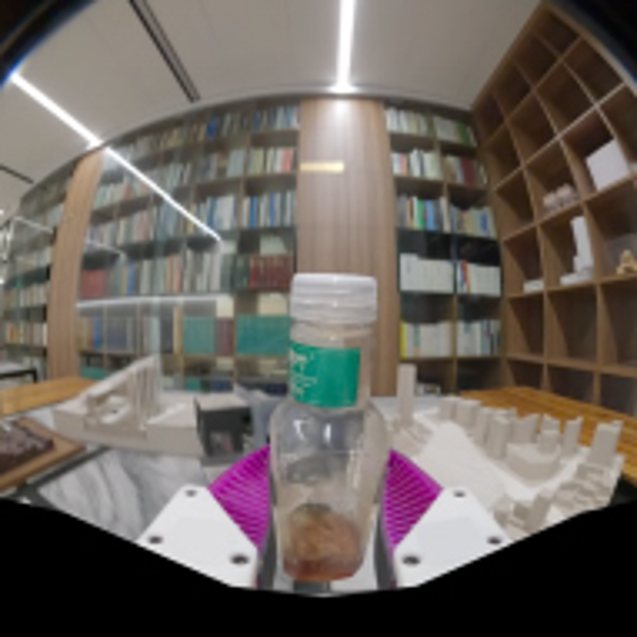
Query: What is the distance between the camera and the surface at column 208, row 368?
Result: 7.0 ft
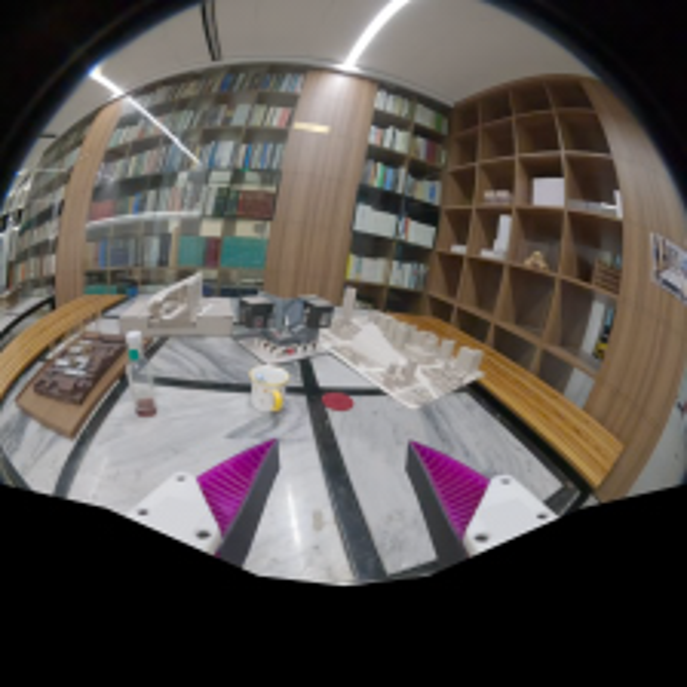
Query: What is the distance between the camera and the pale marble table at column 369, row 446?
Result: 1.9 ft
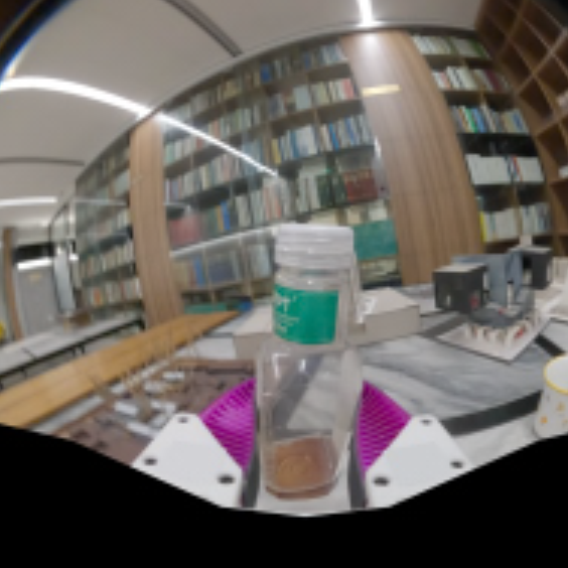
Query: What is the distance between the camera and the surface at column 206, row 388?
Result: 1.7 ft
